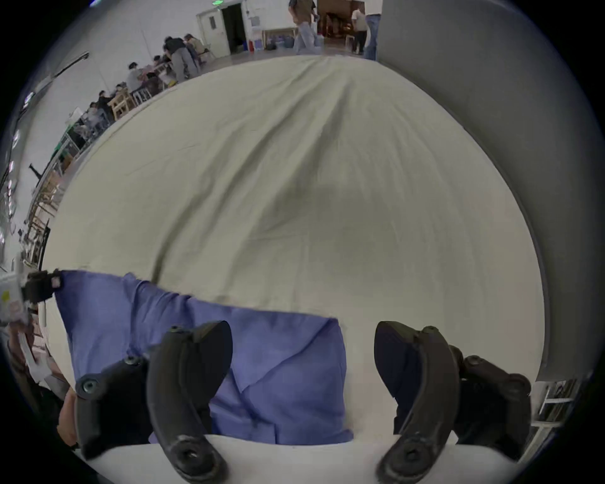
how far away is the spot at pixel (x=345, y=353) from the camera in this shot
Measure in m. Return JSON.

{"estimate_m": 0.14}

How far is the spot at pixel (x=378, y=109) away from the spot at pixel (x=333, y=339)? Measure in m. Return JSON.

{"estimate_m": 0.42}

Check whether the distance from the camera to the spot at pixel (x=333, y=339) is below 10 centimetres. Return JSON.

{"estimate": false}

